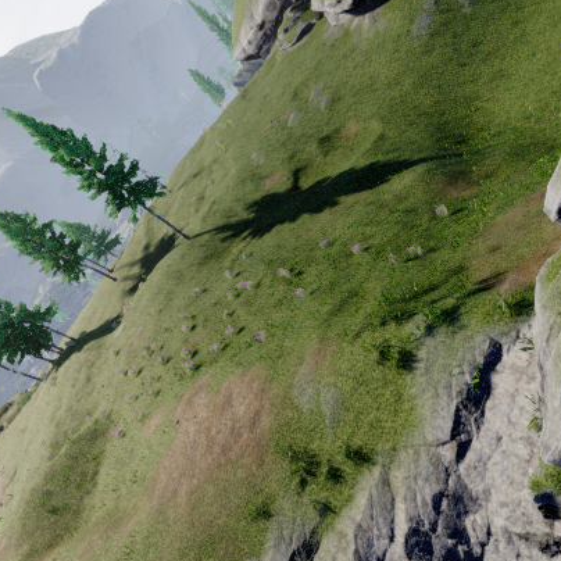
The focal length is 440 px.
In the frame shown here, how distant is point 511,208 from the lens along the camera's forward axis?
1684 centimetres

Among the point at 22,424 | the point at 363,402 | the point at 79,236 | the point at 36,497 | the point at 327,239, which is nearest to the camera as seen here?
the point at 363,402

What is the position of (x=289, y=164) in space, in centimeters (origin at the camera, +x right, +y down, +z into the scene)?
(86, -945, 3630)

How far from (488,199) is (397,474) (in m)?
12.4

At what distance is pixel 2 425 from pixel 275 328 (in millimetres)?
48741

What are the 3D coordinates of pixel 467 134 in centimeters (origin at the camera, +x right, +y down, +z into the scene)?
(1135, -886, 2607)

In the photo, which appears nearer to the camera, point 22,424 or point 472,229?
point 472,229

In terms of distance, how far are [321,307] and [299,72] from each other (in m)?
31.0

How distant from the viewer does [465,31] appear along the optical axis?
29.6 meters

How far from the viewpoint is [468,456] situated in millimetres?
10671

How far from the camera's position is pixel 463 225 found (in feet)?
60.2

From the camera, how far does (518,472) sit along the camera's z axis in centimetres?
952

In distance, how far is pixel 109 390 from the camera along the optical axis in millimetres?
32849

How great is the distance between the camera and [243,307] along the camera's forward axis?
85.6 ft

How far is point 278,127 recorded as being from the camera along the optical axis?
40.3m

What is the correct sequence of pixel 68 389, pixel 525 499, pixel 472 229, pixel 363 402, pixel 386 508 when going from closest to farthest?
pixel 525 499 < pixel 386 508 < pixel 363 402 < pixel 472 229 < pixel 68 389

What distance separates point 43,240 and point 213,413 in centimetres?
3808

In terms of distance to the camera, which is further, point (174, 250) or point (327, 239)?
point (174, 250)

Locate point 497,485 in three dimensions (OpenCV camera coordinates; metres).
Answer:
(5.05, 4.74, 9.90)

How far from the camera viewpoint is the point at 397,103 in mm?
31253

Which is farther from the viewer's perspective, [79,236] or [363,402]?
[79,236]

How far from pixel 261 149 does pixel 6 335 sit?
1229 inches

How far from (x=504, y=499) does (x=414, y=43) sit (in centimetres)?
3183
